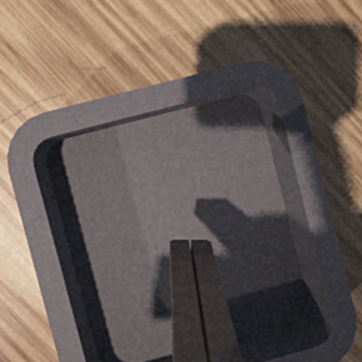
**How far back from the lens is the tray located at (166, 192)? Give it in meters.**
The camera is 0.137 meters from the tray located at (166, 192).

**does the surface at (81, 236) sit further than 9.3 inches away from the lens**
Nope

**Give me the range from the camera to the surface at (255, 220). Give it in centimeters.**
Approximately 14.1 centimeters.

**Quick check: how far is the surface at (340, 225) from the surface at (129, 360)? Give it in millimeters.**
It's about 94 millimeters.

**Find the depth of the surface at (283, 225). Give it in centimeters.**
Estimated at 14.2 centimeters.

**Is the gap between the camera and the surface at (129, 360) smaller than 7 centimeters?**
Nope

